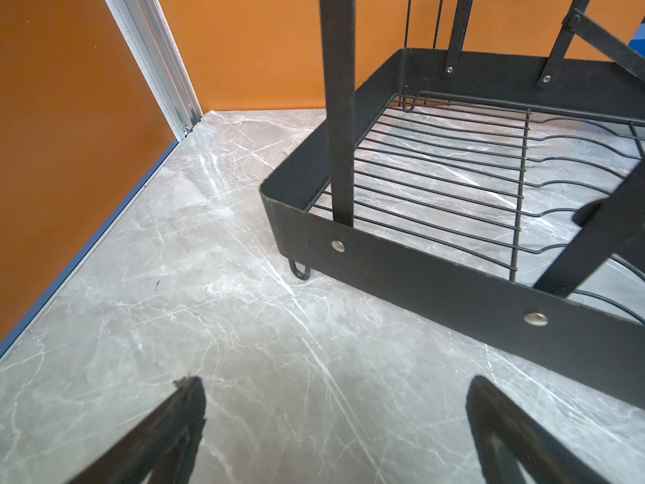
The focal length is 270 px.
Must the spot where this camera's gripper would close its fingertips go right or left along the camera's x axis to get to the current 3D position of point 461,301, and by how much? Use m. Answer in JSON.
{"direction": "right", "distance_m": 0.065}

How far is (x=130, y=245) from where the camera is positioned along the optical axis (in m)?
0.252

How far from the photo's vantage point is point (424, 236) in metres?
0.218

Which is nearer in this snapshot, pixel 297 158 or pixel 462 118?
pixel 297 158

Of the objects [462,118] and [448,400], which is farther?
[462,118]

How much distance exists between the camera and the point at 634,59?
0.722 feet

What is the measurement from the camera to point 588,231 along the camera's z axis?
86 millimetres

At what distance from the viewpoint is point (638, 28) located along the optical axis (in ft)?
0.995

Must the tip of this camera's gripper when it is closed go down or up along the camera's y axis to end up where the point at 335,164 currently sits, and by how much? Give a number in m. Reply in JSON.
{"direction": "up", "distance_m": 0.082}

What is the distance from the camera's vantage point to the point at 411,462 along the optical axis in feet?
0.436

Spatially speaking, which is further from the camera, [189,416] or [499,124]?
[499,124]

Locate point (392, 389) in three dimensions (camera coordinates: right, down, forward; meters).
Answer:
(0.040, 0.078, 0.154)

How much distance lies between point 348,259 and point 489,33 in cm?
36.8

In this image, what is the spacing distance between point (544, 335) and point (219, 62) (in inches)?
18.65

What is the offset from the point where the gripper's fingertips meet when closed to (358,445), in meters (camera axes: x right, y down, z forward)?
(0.015, 0.048, 0.045)

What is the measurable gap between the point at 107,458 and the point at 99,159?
0.365 metres

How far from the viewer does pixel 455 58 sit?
280mm

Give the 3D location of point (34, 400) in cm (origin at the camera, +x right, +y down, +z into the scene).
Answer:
(-17.4, 9.0, 17.6)

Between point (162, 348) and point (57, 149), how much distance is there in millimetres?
242

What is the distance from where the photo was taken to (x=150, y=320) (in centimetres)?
20.1

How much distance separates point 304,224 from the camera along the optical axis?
0.505 ft

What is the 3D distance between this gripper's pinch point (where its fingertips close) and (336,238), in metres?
0.074

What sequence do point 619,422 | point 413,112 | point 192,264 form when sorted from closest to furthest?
1. point 619,422
2. point 192,264
3. point 413,112

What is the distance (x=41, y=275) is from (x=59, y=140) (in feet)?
0.417

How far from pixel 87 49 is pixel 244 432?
402 mm

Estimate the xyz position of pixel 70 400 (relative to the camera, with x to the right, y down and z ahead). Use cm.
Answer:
(-15.1, 8.9, 17.4)

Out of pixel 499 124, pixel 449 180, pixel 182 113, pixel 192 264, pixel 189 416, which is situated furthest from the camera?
pixel 182 113
